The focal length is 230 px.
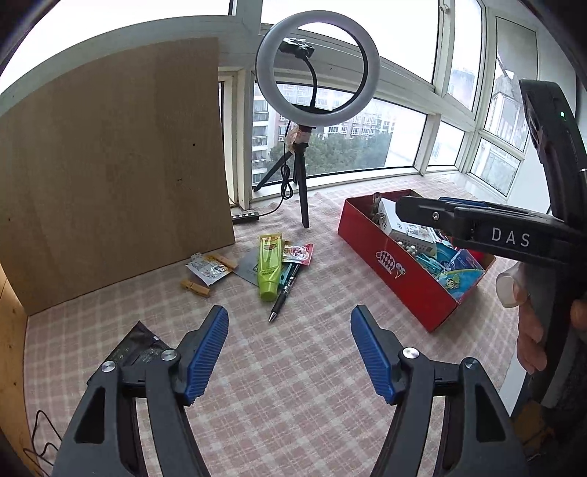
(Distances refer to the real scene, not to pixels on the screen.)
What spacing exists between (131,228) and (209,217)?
147 millimetres

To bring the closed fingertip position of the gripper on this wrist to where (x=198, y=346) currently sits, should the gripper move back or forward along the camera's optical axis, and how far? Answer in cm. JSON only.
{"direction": "back", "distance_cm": 4.8}

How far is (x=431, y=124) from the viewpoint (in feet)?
2.520

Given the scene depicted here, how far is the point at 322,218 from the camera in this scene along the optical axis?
543 mm

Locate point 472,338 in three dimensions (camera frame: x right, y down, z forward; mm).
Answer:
(348, 170, 297)

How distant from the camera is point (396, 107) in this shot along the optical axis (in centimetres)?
65.5

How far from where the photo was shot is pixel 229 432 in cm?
19.5

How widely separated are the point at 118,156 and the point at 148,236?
6.03 inches

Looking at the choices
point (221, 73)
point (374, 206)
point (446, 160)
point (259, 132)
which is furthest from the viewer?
point (446, 160)

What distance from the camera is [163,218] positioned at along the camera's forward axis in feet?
1.135

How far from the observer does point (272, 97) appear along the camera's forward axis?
1.075 ft

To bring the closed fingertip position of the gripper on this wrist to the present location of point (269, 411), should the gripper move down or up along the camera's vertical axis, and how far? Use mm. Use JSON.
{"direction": "down", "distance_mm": 164}

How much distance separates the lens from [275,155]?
570 millimetres

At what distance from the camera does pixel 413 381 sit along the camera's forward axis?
2.38 inches

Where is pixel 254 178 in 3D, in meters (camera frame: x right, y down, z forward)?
(-0.094, -0.188, 0.575)

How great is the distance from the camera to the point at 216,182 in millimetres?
373

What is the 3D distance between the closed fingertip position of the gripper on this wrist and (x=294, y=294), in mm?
239

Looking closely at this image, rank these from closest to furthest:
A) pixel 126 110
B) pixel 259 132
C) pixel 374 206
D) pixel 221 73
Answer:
pixel 126 110 < pixel 221 73 < pixel 374 206 < pixel 259 132

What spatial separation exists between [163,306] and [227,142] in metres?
0.361

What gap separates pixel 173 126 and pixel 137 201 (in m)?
0.138

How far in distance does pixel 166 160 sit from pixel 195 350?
0.336 m

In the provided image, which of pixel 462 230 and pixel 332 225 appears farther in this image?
pixel 332 225

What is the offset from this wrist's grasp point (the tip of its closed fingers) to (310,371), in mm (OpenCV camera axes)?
(28, 128, 137)

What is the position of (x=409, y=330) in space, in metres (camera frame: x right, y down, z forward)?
(0.200, 0.135, 0.320)

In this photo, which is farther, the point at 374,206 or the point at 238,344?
the point at 374,206

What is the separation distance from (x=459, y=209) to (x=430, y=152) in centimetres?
107.4

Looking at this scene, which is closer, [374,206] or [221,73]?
[221,73]
